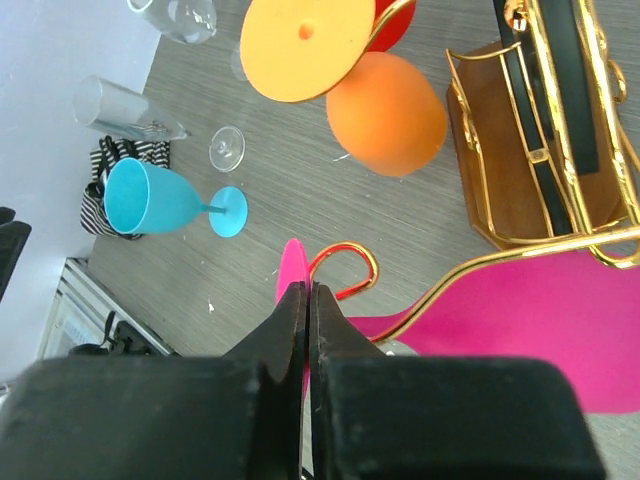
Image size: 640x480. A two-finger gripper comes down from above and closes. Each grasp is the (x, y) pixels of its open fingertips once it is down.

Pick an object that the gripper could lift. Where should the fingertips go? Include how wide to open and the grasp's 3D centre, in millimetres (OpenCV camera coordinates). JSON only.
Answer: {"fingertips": [[449, 119], [485, 106]], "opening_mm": 33, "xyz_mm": [146, -126, 373]}

